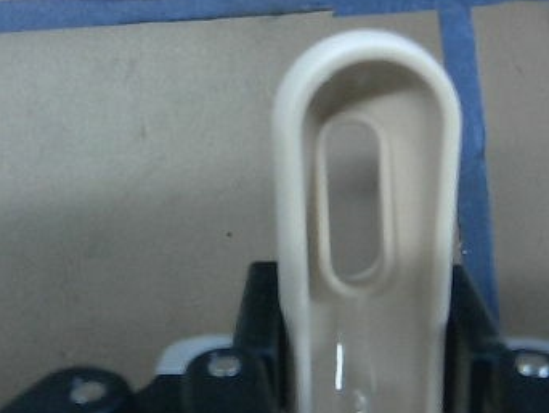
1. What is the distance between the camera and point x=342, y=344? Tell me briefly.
About 16.7 centimeters.
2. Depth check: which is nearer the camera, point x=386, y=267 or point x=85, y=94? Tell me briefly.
Should be point x=386, y=267.
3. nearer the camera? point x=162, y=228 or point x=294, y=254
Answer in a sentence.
Point x=294, y=254 is closer to the camera.
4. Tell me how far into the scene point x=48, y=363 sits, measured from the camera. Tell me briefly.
Somewhere near 22.9 centimeters.
